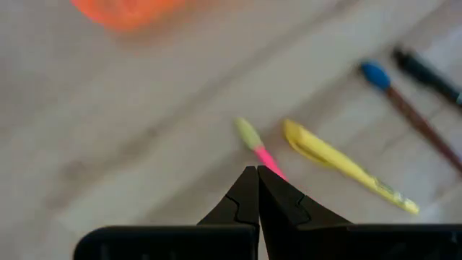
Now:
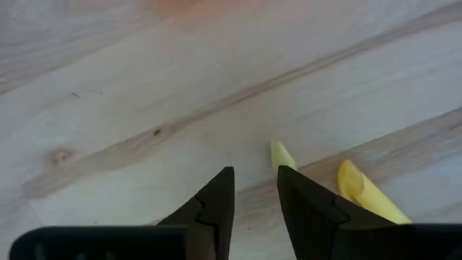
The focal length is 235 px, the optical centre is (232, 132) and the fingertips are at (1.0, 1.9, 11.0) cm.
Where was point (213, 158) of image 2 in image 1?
[198, 144]
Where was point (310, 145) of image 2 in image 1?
[261, 114]
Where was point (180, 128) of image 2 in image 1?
[166, 125]
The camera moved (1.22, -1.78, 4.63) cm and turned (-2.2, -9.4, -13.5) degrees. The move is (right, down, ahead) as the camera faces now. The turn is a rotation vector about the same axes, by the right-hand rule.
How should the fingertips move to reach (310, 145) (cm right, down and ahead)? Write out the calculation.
In image 1: (261, 114)
Lens distortion: small
With the camera's turn undone = (261, 114) rotated by (2.2, 9.4, 13.5) degrees = (306, 116)
Disparity in y = 116 − 145 = -29 px
Pixels from centre = 116 − 132 = -16 px
Depth = (focal length × move down − pixels from centre × move ahead) / disparity = (235 × (-1.78) − (-16) × 4.63) / (-29) = (-418.3 − (-74.08)) / (-29) = -344.22 / (-29) = 11.9 cm
Right of the camera = (x − centre x) × depth / focal length = (310 − 232) × 11.9 / 235 = 3.9 cm
Down from the camera = (y − centre y) × depth / focal length = (145 − 132) × 11.9 / 235 = 0.7 cm
Offset = (right, down, depth) − fingertips = (3.9, 0.7, 11.9) − (1.0, 1.9, 11.0) = (2.9, -1.2, 0.9) cm
Between the fingers? maybe
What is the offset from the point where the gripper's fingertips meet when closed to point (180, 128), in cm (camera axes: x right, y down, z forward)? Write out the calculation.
In image 1: (166, 125)
Lens distortion: small
With the camera's turn undone = (166, 125) rotated by (2.2, 9.4, 13.5) degrees = (210, 106)
Disparity in x = 210 − 180 = 30 px
Pixels from centre = 210 − 232 = -22 px
Depth = (focal length × move right − pixels from centre × move ahead) / disparity = (235 × 1.22 − (-22) × 4.63) / 30 = (286.7 − (-101.86)) / 30 = 388.56 / 30 = 13.0 cm
Right of the camera = (x − centre x) × depth / focal length = (180 − 232) × 13.0 / 235 = -2.9 cm
Down from the camera = (y − centre y) × depth / focal length = (128 − 132) × 13.0 / 235 = -0.2 cm
Offset = (right, down, depth) − fingertips = (-2.9, -0.2, 13.0) − (1.0, 1.9, 11.0) = (-3.9, -2.1, 2.0) cm
Between the fingers? no
